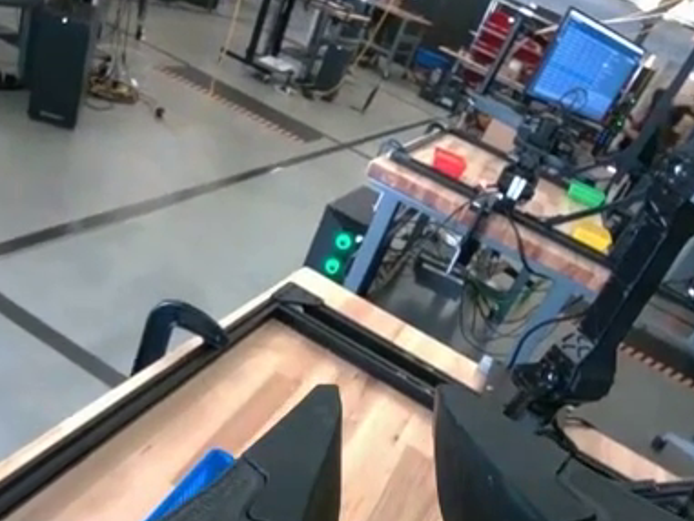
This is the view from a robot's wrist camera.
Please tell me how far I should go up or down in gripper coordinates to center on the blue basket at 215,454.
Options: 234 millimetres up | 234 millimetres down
234 millimetres down
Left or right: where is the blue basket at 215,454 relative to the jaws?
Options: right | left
left
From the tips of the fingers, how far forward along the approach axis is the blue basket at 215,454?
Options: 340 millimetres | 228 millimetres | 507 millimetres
340 millimetres
